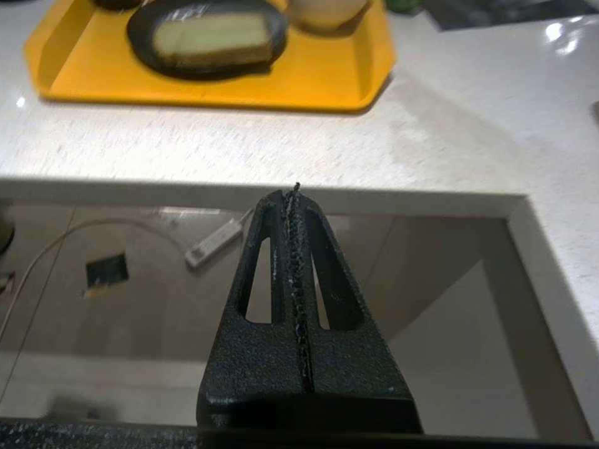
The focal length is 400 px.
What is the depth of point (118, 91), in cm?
46.1
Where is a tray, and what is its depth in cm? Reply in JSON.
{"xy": [330, 70], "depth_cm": 48.0}
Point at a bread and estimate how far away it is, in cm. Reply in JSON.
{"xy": [208, 41], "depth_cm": 46.0}
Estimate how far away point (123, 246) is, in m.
1.346
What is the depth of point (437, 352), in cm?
59.3
